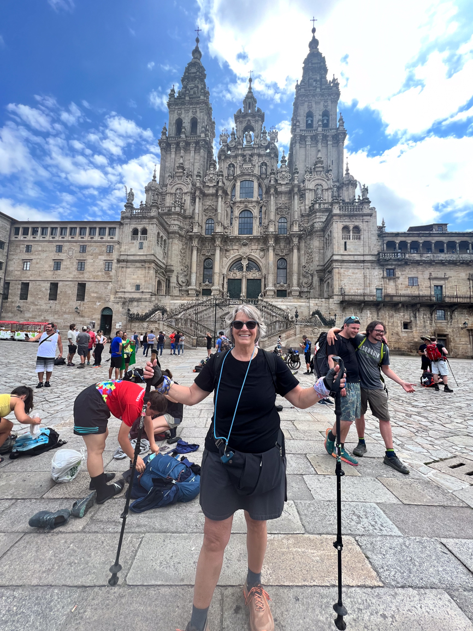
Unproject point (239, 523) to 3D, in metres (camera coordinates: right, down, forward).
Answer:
(0.03, 2.08, 2.73)

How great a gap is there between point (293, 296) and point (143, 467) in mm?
31389

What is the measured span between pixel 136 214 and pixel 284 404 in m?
30.8

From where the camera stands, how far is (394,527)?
2.67 metres

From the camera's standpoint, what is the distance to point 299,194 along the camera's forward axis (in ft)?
120

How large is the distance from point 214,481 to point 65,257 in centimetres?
3701

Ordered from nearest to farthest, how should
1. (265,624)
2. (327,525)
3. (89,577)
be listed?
(265,624) → (89,577) → (327,525)

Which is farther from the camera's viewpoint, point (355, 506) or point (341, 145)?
point (341, 145)

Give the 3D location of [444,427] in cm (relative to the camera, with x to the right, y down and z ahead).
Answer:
(440, 237, 577)

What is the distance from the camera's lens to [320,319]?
24422 millimetres

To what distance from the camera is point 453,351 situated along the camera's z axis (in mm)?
25312

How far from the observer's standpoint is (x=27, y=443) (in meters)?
4.00

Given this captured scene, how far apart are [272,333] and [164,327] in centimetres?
929

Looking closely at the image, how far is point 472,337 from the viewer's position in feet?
82.7

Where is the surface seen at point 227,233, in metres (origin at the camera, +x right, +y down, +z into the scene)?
(-1.21, -10.92, 36.53)

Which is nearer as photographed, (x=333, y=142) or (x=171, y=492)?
(x=171, y=492)

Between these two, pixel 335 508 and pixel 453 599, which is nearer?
pixel 453 599

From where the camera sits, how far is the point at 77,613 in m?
1.73

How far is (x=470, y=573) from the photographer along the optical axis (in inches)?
84.1

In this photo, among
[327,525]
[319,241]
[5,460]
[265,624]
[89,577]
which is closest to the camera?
[265,624]

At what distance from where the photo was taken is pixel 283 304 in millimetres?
28578

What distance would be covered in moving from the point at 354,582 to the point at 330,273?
31.3 meters

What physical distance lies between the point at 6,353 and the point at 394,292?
32571 millimetres
